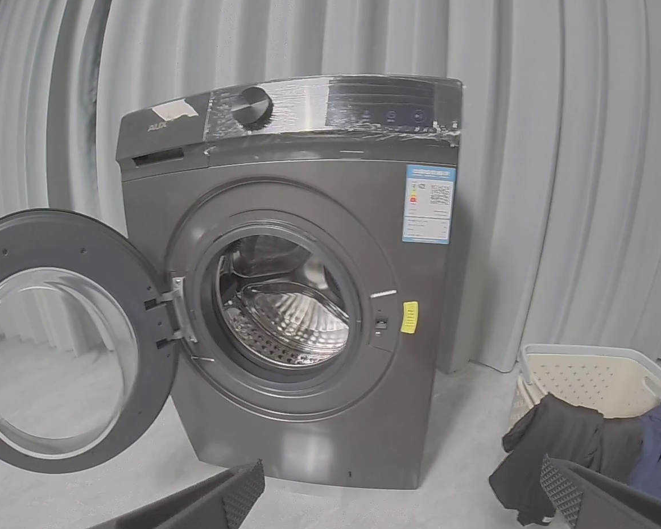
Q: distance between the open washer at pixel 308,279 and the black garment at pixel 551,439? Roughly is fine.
69 centimetres or so.
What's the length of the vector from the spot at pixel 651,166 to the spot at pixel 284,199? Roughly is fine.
Estimated: 135 centimetres.
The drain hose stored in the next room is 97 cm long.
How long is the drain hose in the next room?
97 cm
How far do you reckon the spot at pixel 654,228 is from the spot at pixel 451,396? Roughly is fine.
It comes to 109 centimetres.
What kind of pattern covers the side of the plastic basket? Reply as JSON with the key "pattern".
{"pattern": "rows of small holes"}
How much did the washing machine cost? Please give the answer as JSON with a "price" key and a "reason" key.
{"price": null, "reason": "The photo doesn't show what the machine cost, so I can't tell."}
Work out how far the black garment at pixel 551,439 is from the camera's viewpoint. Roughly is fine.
It's about 36 centimetres away.
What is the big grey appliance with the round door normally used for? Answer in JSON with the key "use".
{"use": "washing clothes and other laundry"}
